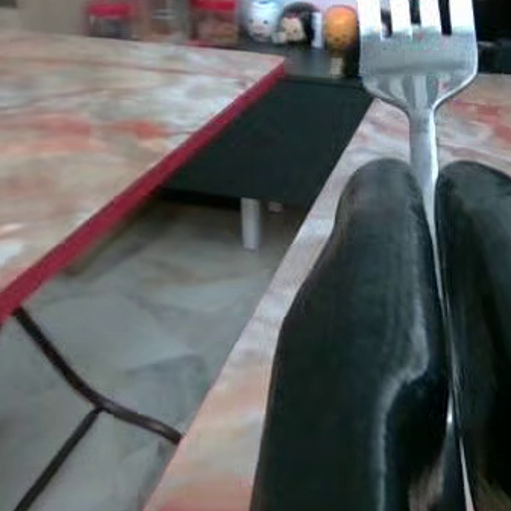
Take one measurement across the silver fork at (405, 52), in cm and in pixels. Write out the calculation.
Actual size ≈ 2.3 cm
Opposite edges: (362, 54), (477, 49)
Size in pixels = √((477 − 362)² + (54 − 49)²) = 115 px
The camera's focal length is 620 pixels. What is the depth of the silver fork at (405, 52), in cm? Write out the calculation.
Depth = focal length × actual size ÷ size in pixels = 620 × 2.3 ÷ 115 = 12.4 cm
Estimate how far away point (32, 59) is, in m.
0.829
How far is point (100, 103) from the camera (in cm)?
65.4
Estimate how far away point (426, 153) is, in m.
0.115
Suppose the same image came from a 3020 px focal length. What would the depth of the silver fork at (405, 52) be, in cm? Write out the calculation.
Depth = focal length × actual size ÷ size in pixels = 3020 × 2.3 ÷ 115 = 60.4 cm
